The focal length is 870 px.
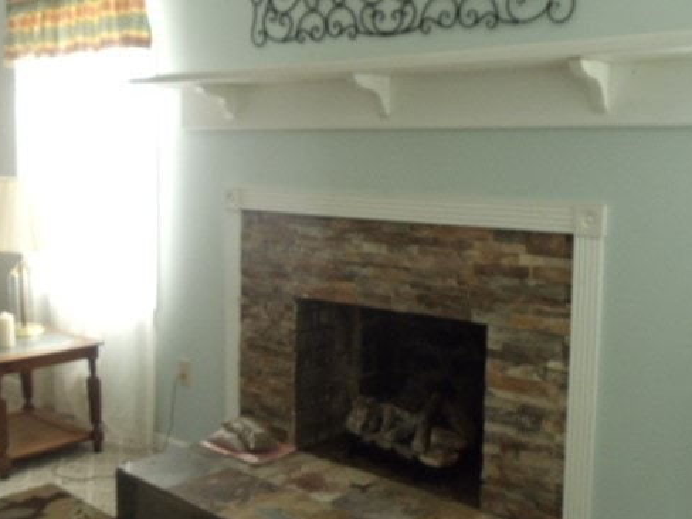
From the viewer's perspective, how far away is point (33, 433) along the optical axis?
375 centimetres

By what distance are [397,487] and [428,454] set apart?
238 mm

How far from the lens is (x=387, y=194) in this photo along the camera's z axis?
2.76m

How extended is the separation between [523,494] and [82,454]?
79.5 inches

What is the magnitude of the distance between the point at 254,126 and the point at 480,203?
995 millimetres

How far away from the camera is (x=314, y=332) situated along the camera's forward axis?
126 inches

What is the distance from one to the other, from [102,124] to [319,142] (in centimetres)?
118

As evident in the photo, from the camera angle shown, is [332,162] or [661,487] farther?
[332,162]

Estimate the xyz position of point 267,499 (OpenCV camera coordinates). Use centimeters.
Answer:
(-24, 73, 264)

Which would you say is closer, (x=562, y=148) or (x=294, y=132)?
(x=562, y=148)

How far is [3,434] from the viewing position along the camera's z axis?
340 cm

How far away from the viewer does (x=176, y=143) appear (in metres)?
3.47

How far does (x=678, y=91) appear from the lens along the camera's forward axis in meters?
2.14

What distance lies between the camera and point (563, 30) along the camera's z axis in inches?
91.9

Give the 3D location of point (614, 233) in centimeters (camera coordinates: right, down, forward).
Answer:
(70, -7, 229)

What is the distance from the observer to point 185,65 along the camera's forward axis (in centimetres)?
340

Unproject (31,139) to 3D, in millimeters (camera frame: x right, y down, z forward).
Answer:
(-1475, -563, 4102)

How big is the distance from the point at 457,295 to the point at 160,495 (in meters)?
1.11

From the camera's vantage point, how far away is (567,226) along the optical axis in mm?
2356

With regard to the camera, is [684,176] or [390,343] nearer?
[684,176]

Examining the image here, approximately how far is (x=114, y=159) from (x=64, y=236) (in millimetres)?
553
